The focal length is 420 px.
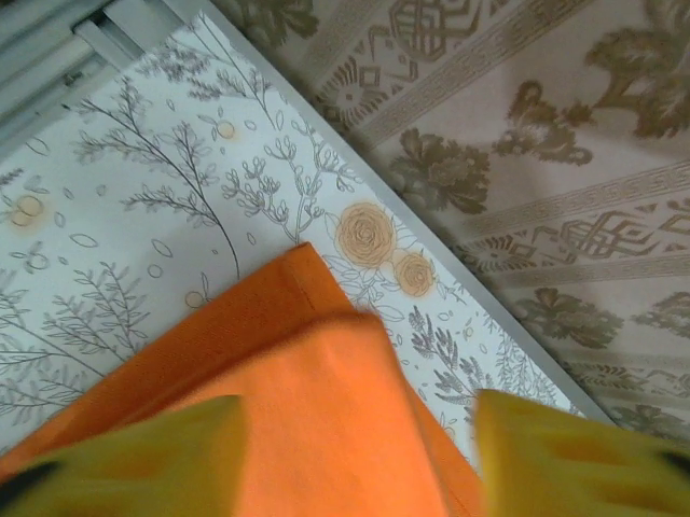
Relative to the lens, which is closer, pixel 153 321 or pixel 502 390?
pixel 153 321

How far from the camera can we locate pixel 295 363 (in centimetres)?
20.9

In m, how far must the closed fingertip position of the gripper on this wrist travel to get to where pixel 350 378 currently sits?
0.130

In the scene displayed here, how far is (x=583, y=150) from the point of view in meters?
0.185

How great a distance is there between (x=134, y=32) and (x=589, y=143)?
0.230 metres

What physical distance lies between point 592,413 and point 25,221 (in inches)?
15.92

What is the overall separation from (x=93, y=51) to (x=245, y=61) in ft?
0.241

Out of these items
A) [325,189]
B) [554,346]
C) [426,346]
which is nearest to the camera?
[325,189]

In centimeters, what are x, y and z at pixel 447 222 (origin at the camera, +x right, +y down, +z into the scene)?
(6.7, -2.5, 28.4)

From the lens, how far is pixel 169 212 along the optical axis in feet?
0.665

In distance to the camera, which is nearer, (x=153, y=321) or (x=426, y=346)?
(x=153, y=321)

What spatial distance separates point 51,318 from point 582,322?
30.6 cm

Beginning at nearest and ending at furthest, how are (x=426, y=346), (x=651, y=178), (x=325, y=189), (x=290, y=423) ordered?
(x=651, y=178) < (x=290, y=423) < (x=325, y=189) < (x=426, y=346)

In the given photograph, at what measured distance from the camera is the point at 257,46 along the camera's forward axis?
0.831ft

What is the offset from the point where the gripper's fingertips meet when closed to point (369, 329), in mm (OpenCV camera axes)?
(9, 4, 134)

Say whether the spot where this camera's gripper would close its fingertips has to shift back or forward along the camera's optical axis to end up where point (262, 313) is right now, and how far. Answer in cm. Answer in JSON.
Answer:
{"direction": "forward", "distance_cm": 12.0}

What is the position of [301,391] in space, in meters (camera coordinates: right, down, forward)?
(-0.024, 0.066, 0.210)

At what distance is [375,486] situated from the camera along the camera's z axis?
0.223 meters

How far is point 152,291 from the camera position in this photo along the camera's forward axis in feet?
0.642

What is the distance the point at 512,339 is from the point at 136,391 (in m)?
0.237

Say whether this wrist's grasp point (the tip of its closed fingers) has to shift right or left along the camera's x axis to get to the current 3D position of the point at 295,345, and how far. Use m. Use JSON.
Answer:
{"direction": "left", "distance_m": 0.028}

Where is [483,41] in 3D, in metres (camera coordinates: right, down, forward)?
(0.056, -0.090, 0.172)

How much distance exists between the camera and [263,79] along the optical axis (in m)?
0.231

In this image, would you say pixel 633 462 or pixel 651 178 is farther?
pixel 651 178

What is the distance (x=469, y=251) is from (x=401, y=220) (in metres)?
0.065

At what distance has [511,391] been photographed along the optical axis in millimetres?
290

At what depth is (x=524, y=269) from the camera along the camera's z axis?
276 mm
